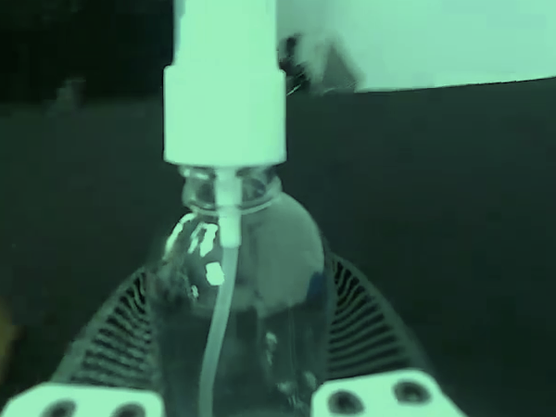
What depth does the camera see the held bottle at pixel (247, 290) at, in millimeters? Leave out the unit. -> 96
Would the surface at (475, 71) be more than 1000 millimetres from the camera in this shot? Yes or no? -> No
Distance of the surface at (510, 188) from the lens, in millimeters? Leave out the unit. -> 284
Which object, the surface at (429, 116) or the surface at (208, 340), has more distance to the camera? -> surface at (429, 116)
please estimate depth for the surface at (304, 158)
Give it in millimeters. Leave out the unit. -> 282
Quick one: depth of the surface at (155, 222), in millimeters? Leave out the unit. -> 256
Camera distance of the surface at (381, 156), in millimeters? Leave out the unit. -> 290
